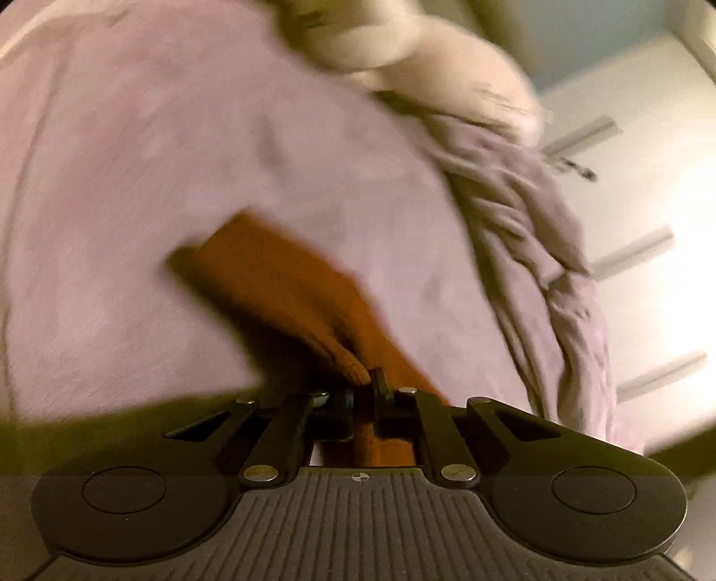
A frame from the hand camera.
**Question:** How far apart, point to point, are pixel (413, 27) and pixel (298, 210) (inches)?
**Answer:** around 14.3 inches

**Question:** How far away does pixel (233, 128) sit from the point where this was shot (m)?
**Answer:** around 0.190 meters

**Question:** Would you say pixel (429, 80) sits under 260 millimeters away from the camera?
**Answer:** no

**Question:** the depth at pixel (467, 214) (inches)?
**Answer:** around 20.4 inches

